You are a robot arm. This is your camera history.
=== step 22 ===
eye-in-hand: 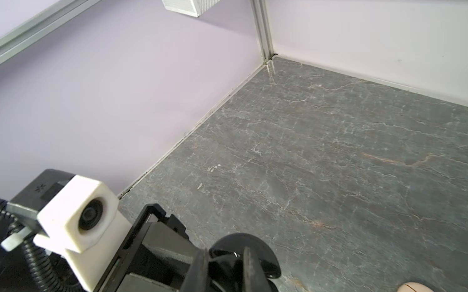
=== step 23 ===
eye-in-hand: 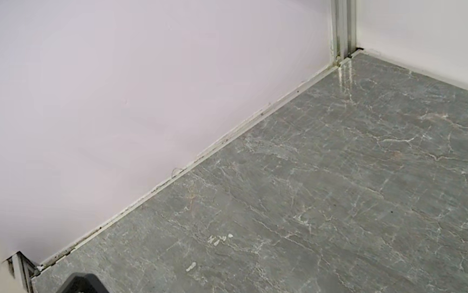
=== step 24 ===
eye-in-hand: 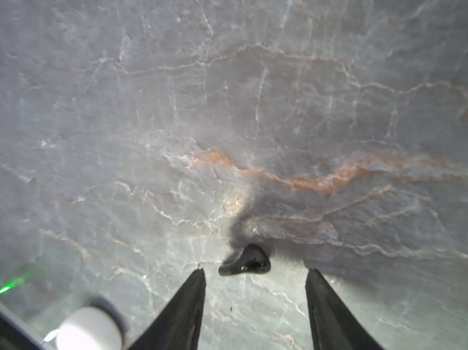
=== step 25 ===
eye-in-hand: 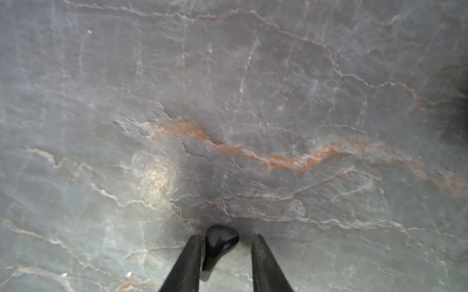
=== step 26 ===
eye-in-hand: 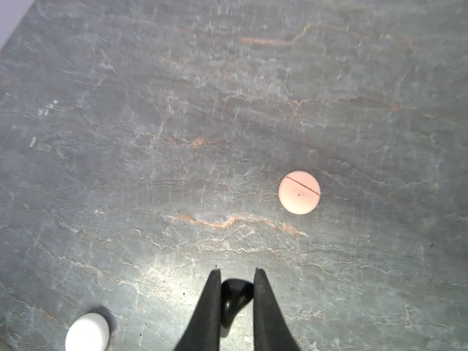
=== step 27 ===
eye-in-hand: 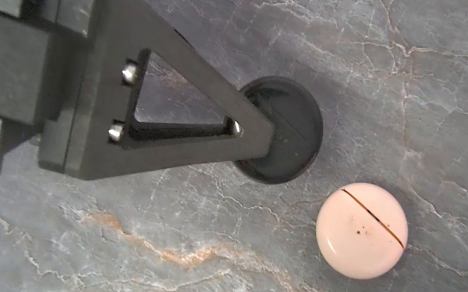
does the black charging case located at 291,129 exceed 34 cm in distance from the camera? No
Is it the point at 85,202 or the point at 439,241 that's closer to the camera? The point at 439,241
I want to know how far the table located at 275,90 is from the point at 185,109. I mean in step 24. 4.8 cm
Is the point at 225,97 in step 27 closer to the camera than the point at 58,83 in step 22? Yes
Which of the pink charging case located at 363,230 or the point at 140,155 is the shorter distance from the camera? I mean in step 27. The point at 140,155
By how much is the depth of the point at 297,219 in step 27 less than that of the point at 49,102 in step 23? 29.9 cm
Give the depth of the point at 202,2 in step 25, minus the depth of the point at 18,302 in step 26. -20.4 cm
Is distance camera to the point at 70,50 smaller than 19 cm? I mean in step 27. Yes
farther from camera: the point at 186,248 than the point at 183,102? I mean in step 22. No
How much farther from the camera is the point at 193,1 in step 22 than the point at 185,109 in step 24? 28.6 cm
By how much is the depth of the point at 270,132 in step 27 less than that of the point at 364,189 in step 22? 24.1 cm
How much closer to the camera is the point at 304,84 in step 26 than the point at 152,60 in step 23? 29.8 cm
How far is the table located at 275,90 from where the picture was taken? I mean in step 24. 8.7 cm
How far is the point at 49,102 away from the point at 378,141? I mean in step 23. 48.2 cm
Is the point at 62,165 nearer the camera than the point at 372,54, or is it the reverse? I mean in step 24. The point at 372,54
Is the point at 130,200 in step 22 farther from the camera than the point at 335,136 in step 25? Yes
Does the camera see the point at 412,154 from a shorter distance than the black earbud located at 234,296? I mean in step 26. No
